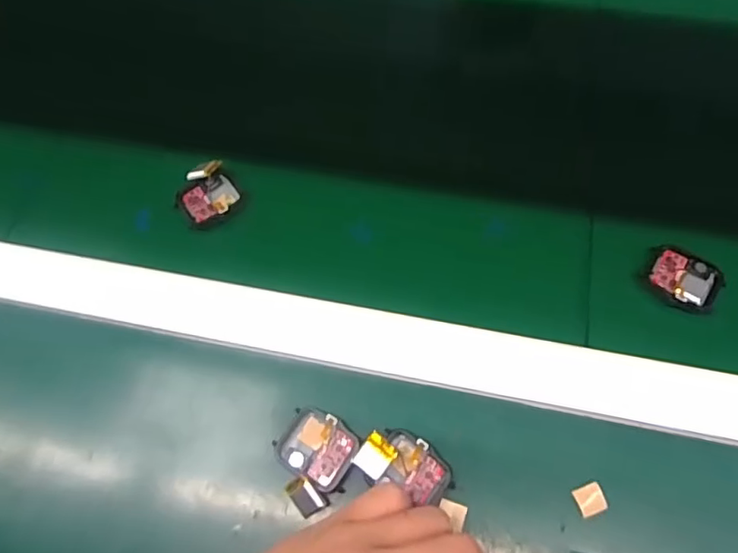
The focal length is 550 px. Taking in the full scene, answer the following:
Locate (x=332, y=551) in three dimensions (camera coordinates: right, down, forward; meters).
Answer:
(-0.017, 0.127, 0.254)

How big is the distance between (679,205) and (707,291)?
0.727 meters

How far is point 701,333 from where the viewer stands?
355mm

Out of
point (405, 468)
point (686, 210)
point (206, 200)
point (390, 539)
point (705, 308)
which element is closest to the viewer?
point (390, 539)

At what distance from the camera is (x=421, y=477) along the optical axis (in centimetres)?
31.0

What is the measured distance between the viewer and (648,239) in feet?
1.249

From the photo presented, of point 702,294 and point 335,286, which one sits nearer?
point 702,294

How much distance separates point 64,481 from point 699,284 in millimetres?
412

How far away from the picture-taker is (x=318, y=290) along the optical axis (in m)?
0.410

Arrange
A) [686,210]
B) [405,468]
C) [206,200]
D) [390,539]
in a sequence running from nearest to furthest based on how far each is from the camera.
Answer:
[390,539]
[405,468]
[206,200]
[686,210]

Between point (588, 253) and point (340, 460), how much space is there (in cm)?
21.5

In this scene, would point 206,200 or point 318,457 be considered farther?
point 206,200

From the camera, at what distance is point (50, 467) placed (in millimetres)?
327

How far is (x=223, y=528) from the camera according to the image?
31.2cm

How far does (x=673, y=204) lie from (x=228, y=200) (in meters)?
0.880

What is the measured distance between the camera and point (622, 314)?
0.361 m

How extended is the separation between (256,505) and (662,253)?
30.2 centimetres

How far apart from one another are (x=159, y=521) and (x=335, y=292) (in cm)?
18.8

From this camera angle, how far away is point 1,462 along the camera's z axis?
0.329 metres

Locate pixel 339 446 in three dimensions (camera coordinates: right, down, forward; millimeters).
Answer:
(-17, 98, 318)

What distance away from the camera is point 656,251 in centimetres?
36.6

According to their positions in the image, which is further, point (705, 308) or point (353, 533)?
point (705, 308)

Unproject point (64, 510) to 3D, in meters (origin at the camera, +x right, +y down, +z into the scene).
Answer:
(-0.178, 0.137, 0.322)
